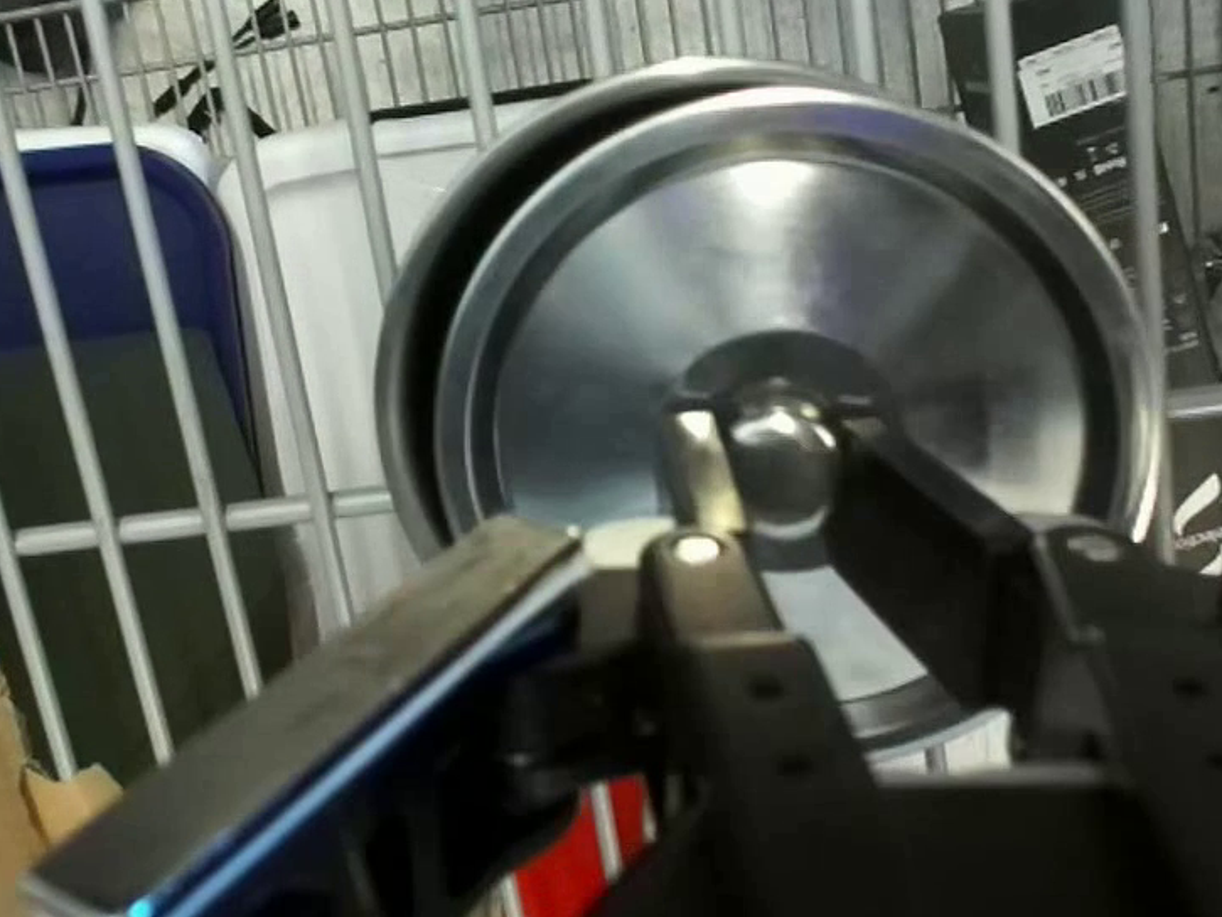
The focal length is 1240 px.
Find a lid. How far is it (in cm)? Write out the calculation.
Pixel: (787, 246)
Edge pixels: (456, 307), (1132, 310)
Size in pixels = sqrt((1132 - 456)^2 + (310 - 307)^2) = 676 px
Actual size: about 9.6 cm
Depth = focal length * actual size / size in pixels = 1240 * 9.6 / 676 = 17.6 cm
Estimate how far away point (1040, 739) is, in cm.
9.7
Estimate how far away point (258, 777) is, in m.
0.091
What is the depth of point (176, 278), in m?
0.634
